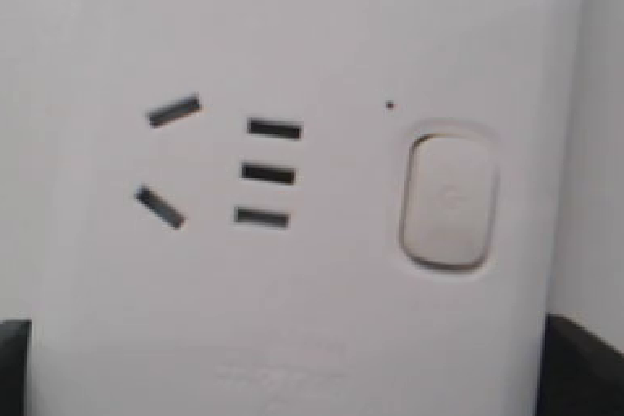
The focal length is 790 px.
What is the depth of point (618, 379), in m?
0.100
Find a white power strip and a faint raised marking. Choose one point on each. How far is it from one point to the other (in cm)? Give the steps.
White power strip: pixel (311, 39), depth ~ 11.3 cm
Faint raised marking: pixel (282, 387), depth ~ 10.9 cm
Difference in the image plane ~ 4.9 cm
Depth difference = 11.3 - 10.9 = 0.4 cm
Total distance = sqrt(difference in the image plane**2 + depth difference**2) = sqrt(4.9**2 + 0.4**2) = 4.9 cm
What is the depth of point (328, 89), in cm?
11.3
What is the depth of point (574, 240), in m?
0.144
